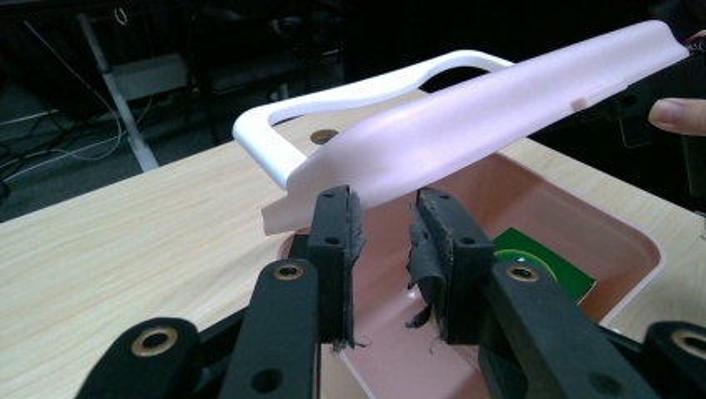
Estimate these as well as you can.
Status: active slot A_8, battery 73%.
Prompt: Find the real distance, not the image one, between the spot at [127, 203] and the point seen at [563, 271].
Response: 0.489 m

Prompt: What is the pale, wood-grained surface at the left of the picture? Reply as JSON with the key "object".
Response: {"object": "table"}

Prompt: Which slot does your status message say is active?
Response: The active slot is A_8.

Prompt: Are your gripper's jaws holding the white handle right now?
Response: No, your jaws aren't holding the white handle.

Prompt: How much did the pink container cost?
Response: Can't tell from the photo.

